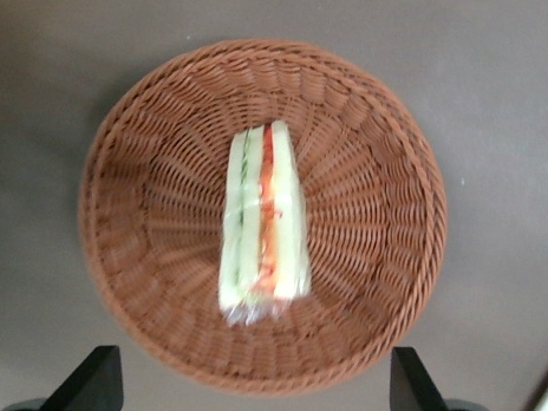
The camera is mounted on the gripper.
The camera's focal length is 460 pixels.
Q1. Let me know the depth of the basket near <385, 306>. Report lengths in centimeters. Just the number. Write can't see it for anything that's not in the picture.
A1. 38.3

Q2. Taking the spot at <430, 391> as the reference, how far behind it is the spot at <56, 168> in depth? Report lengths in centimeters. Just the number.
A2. 31.2

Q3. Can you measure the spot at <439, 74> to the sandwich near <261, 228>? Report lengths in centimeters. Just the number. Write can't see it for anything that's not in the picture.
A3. 20.4

